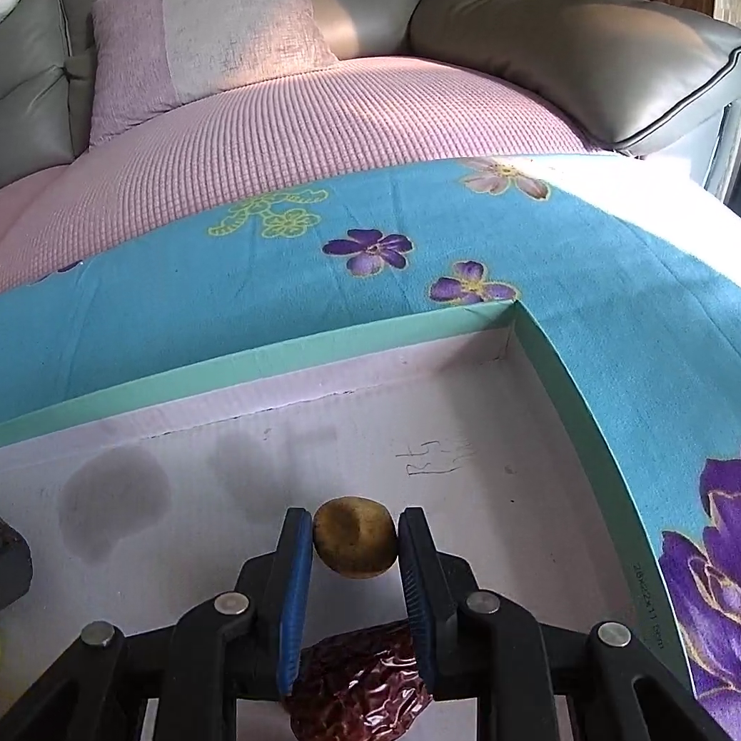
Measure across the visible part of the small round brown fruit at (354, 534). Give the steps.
Real span ≈ 2.4 cm
Edge pixels: (353, 496), (357, 579)
Span in the image = √((357 − 353)² + (579 − 496)²) = 83 px
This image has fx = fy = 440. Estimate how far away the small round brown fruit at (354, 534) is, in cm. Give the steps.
Distance from the camera = focal length × real span ÷ span in the image = 440 × 2.4 ÷ 83 = 12.7 cm
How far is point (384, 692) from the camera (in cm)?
8.7
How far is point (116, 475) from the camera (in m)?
0.16
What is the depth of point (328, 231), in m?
0.24
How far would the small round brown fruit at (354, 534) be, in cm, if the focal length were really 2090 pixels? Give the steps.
Distance from the camera = focal length × real span ÷ span in the image = 2090 × 2.4 ÷ 83 = 60.4 cm
